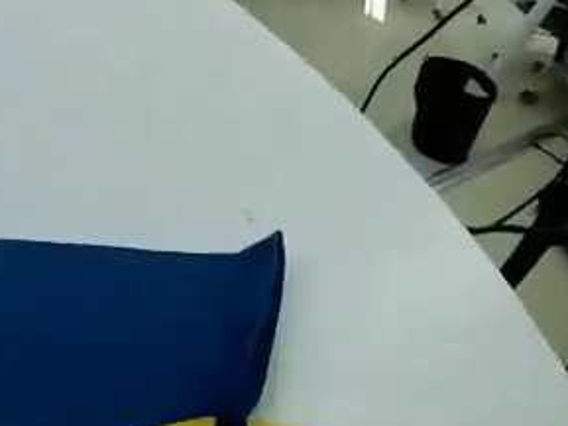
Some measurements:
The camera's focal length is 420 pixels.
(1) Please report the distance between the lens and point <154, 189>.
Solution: ~20.1 cm
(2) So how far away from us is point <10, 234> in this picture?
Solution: ~18.0 cm
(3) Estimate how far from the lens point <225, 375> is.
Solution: ~13.4 cm
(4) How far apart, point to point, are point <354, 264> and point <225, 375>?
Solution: ~7.2 cm
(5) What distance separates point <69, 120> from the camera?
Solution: ~24.3 cm
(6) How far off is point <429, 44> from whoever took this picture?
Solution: ~198.8 cm
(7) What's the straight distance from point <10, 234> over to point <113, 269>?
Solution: ~7.0 cm
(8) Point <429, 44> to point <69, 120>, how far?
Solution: ~214.3 cm
